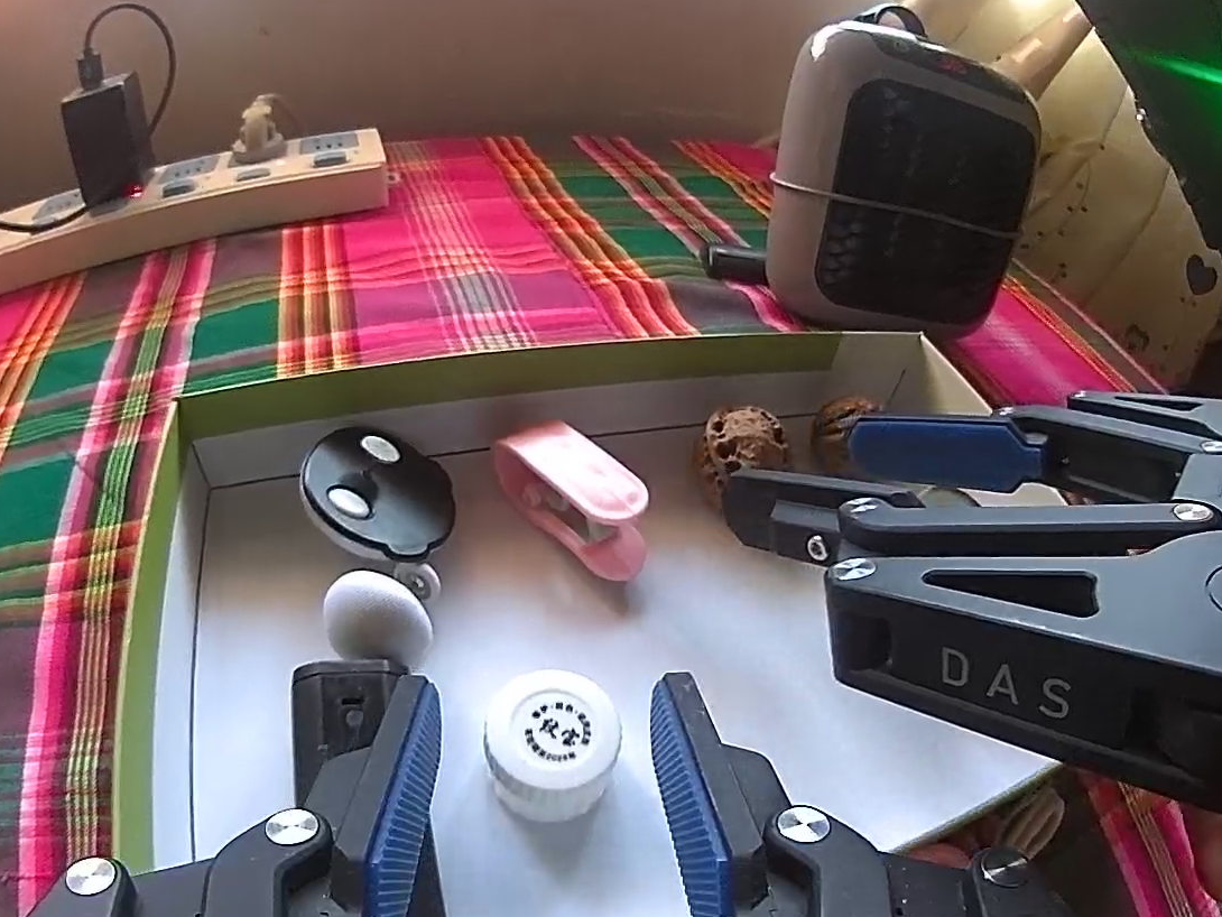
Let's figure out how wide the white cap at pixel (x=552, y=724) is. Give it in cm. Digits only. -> 2.5
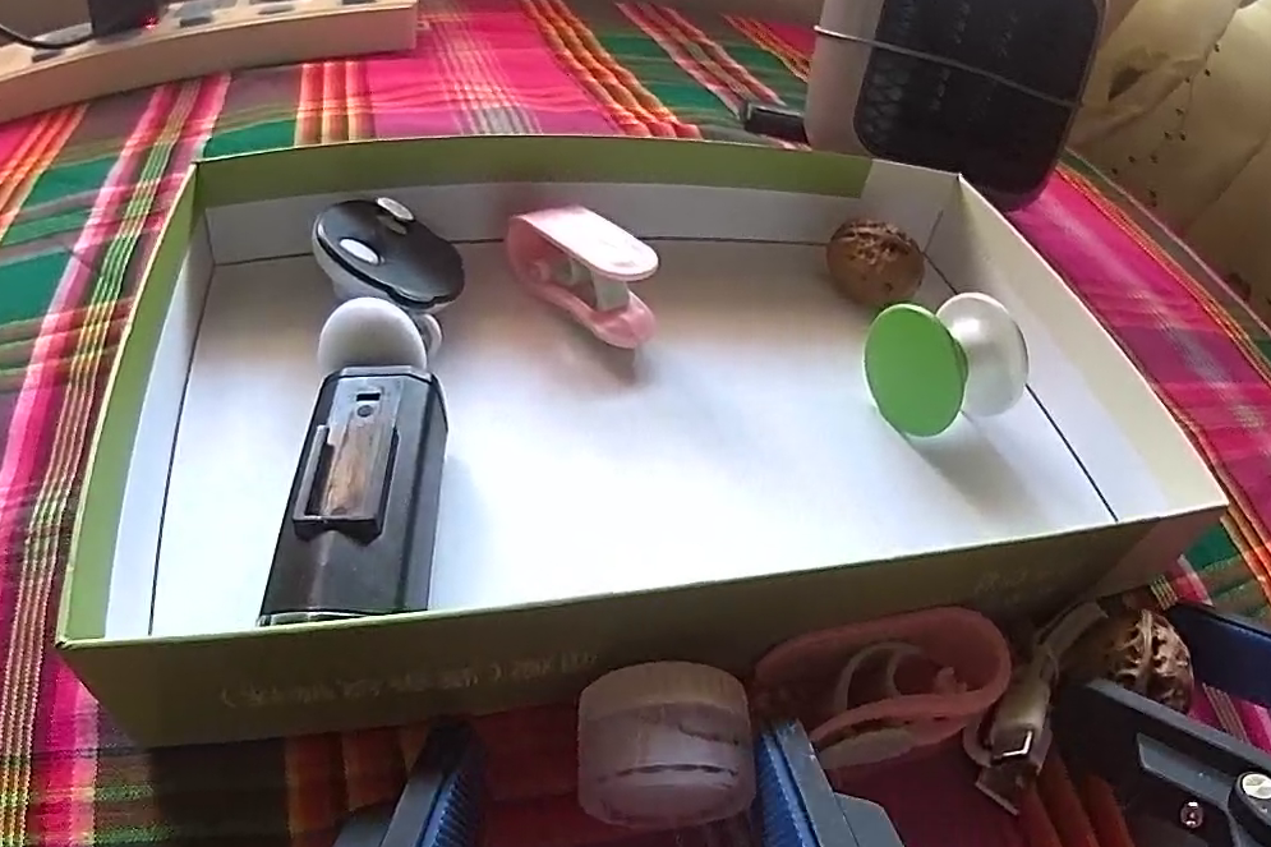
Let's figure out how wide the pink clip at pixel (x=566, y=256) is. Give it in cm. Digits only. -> 2.5
